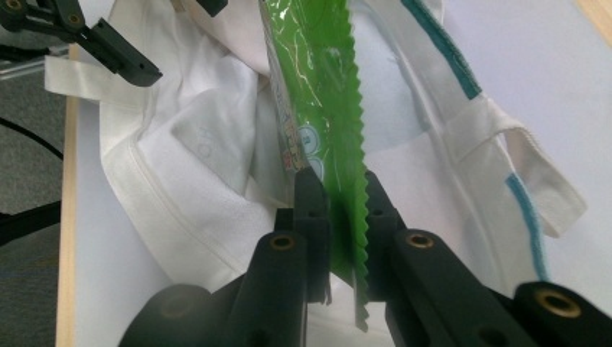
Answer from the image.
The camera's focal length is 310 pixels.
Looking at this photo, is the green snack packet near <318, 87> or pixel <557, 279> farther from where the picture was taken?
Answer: Pixel <557, 279> is further away.
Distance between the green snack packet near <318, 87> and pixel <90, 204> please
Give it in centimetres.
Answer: My estimate is 23.6 centimetres.
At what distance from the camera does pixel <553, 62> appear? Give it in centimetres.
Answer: Roughly 29.2 centimetres from the viewpoint.
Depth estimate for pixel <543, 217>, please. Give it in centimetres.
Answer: About 18.2 centimetres from the camera.
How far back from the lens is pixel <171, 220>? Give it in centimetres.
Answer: About 16.4 centimetres from the camera.
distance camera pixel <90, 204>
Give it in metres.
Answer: Looks like 0.252 metres.
